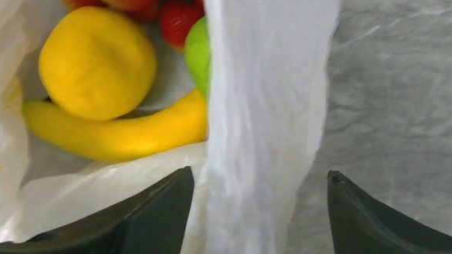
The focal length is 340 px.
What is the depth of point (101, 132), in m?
0.24
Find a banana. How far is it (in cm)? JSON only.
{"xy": [120, 139], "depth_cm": 23.5}
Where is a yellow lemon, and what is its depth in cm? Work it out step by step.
Position in the image: (98, 57)
Edge pixels: (67, 111), (128, 18)
Span in pixels = √((128 − 67)² + (111 − 18)²) = 111 px
True span ≈ 7.4 cm
Distance = focal length × true span / span in pixels = 340 × 7.4 / 111 = 22.7 cm
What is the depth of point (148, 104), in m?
0.27
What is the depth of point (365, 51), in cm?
25.1
